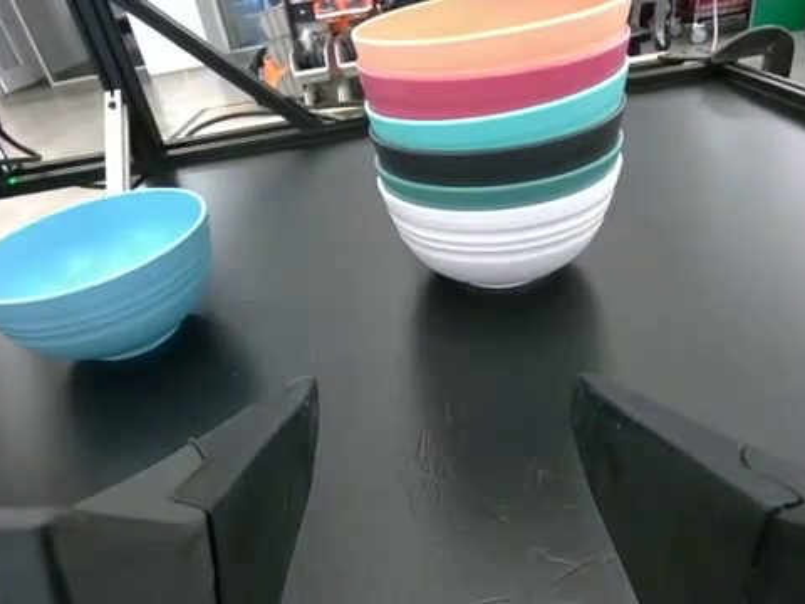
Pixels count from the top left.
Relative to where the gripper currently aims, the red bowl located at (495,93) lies 4 centimeters to the right and 6 centimeters up.
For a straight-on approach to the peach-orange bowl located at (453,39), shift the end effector 2 centimeters to the right and 8 centimeters up.
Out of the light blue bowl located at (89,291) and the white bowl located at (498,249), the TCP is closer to the white bowl.
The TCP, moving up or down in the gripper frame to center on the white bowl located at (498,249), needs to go 2 centimeters down.
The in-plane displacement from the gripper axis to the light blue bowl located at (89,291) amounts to 17 centimeters to the left and 4 centimeters down.
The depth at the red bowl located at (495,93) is 25 centimeters.
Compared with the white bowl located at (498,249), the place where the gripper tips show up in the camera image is lower.
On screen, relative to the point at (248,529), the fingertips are higher.
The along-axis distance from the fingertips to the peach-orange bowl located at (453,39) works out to 17 centimeters.
